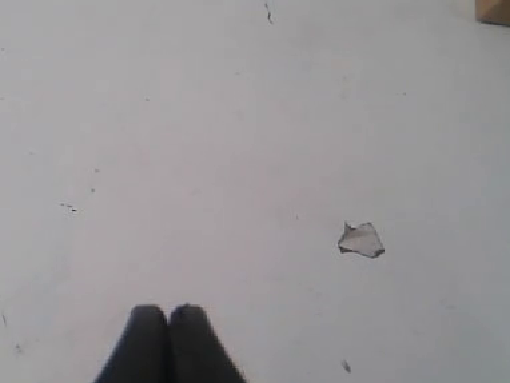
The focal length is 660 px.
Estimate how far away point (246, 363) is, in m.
0.26
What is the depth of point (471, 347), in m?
0.27
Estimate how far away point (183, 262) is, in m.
0.30
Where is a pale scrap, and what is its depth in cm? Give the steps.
Location: (361, 238)
Edges: (341, 234), (382, 242)
Size in the image = √((382 − 341)² + (242 − 234)²) = 42 px
Physical size ≈ 1.9 cm
Distance = focal length × physical size ÷ size in the image = 660 × 1.9 ÷ 42 = 29.9 cm
